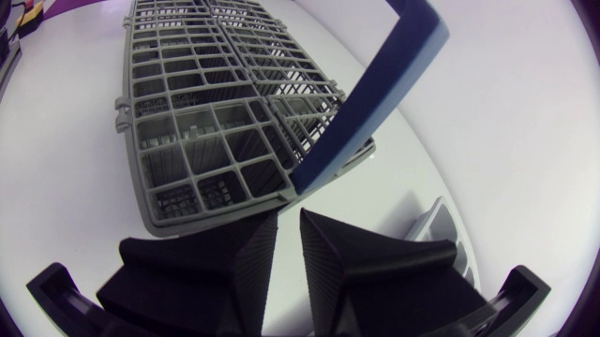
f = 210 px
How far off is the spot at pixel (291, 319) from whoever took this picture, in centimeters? About 16.2 centimeters.
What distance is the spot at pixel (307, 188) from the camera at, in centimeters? Maybe 9.4 centimeters.
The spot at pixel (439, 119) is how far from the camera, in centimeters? Around 45.7 centimeters.
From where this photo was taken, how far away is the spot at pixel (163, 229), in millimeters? Approximately 60 millimeters.
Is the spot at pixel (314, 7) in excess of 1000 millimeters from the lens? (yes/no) no
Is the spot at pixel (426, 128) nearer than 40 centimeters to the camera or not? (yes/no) no
